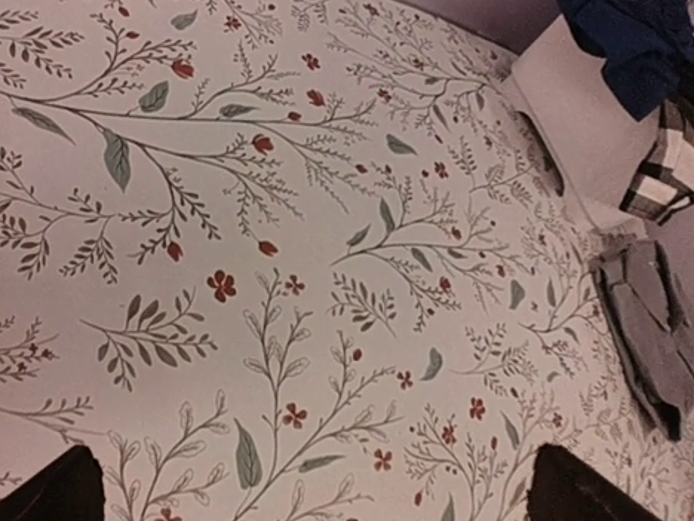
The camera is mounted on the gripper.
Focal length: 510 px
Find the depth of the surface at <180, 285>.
About 24.9 cm.

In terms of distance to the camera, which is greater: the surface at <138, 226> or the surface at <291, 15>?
Farther: the surface at <291, 15>

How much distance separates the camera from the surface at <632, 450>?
About 45.0 cm.

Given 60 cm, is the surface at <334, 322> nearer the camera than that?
Yes

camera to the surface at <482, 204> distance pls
Maybe 44.4 cm.

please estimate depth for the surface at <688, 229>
69.1 cm or so.

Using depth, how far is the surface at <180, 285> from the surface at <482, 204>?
My estimate is 29.2 cm.

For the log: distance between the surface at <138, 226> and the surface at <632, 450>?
50.5 cm or so.

